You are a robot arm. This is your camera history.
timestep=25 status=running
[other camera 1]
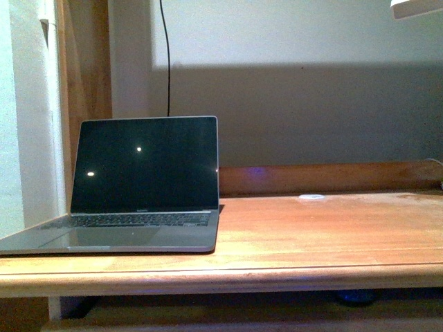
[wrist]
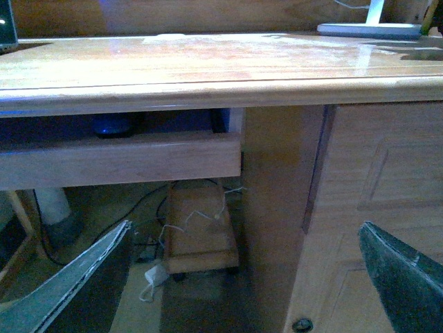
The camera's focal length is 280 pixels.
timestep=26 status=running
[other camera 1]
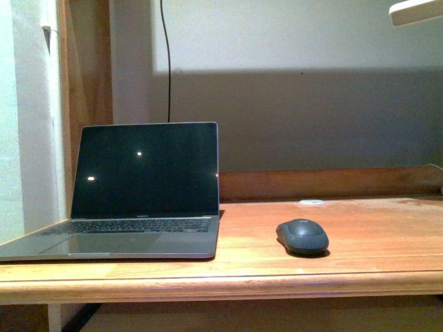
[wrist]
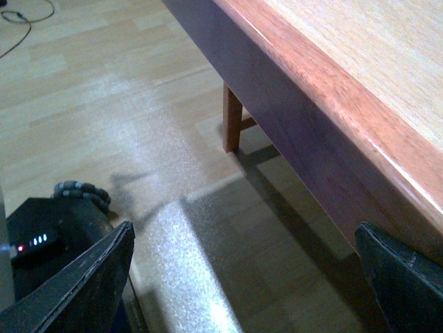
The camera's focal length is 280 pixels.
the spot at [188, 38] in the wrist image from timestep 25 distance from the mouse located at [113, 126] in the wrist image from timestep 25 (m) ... 0.376
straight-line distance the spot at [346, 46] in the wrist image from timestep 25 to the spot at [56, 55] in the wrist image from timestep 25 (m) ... 0.461
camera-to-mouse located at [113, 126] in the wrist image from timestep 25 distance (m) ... 0.287
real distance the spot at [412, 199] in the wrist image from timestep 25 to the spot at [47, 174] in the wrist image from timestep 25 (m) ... 0.454
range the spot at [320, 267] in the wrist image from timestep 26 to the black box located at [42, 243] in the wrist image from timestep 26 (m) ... 0.697
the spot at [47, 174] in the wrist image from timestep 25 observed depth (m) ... 0.292
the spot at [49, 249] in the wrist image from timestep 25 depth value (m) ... 1.035
